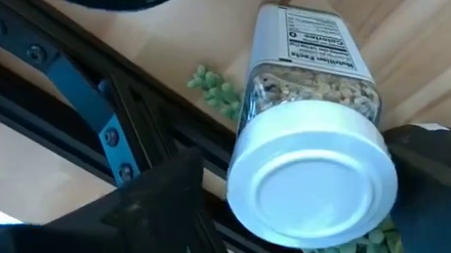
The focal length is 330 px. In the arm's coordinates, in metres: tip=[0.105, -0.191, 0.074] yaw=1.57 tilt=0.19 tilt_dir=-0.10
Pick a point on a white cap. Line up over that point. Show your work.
White cap: pixel (311, 195)
Spot straight below the gripper: (285, 159)
Error right in the picture ≈ 0.005 m
Error up in the picture ≈ 0.006 m (as if seen from straight overhead; perspective puts the point's pixel below the landing spot)
Picture right, in the arm's axes = (cos(yaw), sin(yaw)) = (cos(1.57), sin(1.57)) = (0.001, 1.000)
Picture up, in the arm's axes = (-sin(yaw), cos(yaw)) = (-1.000, 0.001)
Move = error right * picture right + error up * picture up = 0.005 * (0.001, 1.000) + 0.006 * (-1.000, 0.001) = (-0.006, 0.005) m
New position = tip + move = (0.105, -0.191) + (-0.006, 0.005) = (0.099, -0.186) m
Distance to move = sqrt((-0.006)^2 + 0.005^2) = 0.008 m
Lined up to begin with (within 0.02 m)? 0.008 < 0.02, so yes
